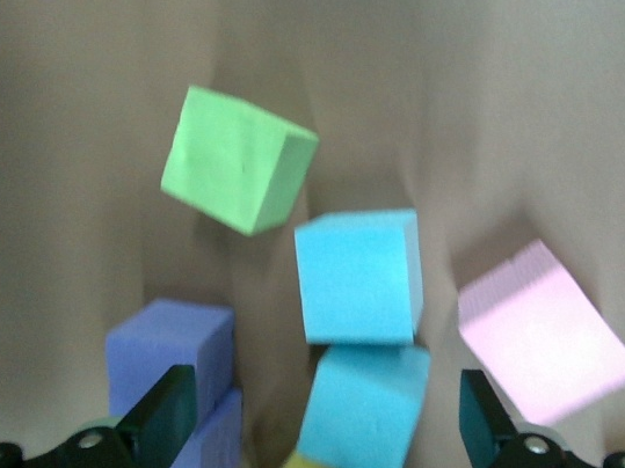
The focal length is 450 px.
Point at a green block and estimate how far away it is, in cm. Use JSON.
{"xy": [239, 159], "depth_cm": 23.9}
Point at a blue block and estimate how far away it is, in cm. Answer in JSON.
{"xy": [368, 394], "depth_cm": 24.1}
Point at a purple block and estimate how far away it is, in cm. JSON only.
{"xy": [172, 333], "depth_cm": 27.7}
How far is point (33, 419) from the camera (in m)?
0.38
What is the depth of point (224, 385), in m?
0.31
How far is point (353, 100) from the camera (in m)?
0.28
